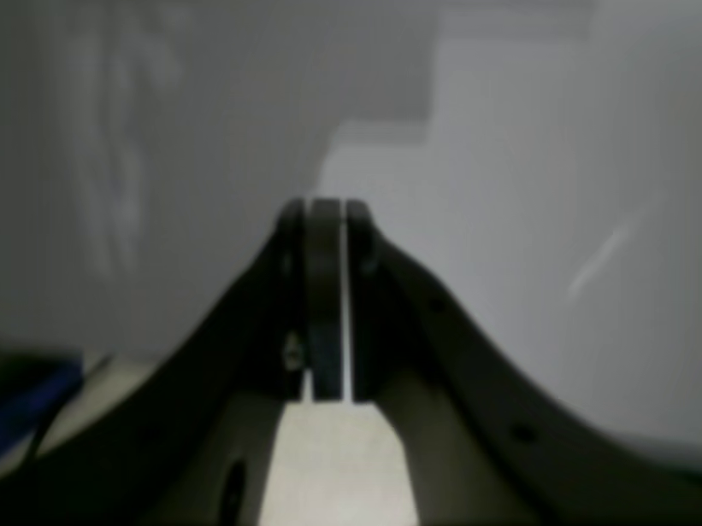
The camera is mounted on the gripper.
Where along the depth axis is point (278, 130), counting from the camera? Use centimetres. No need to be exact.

18 centimetres

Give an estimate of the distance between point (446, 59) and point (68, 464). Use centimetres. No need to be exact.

17 centimetres

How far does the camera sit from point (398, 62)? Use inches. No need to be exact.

7 inches

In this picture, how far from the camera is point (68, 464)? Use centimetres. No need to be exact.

5 centimetres

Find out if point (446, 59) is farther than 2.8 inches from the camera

Yes

